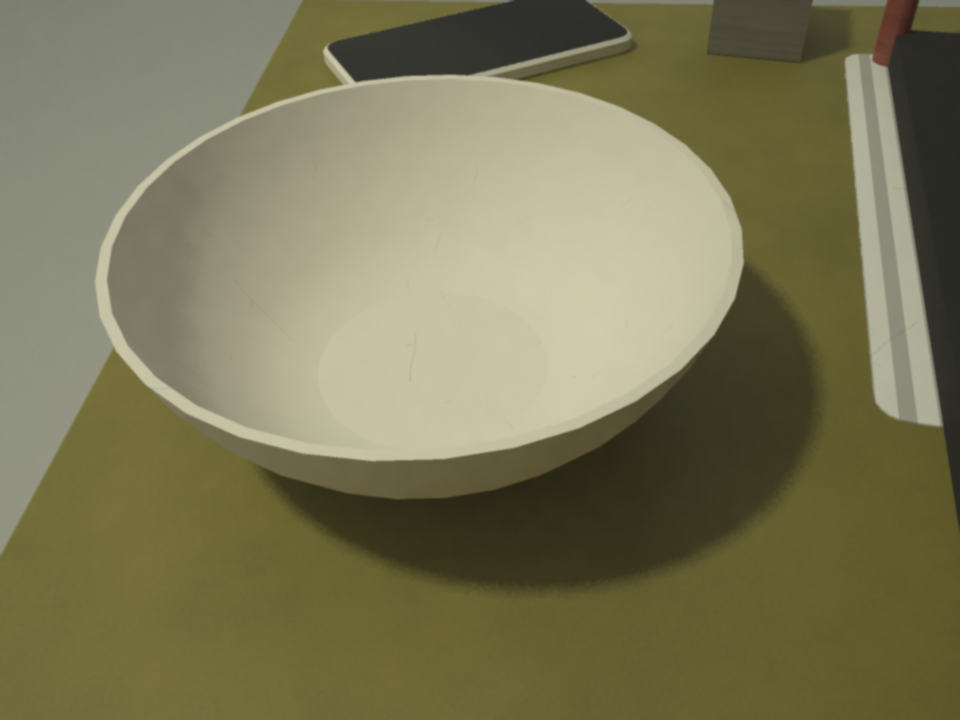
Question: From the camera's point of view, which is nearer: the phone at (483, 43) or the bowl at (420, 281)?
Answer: The bowl.

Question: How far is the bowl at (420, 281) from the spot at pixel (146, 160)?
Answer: Roughly 173.2 centimetres.

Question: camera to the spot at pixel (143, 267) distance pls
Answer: Roughly 28.0 centimetres.

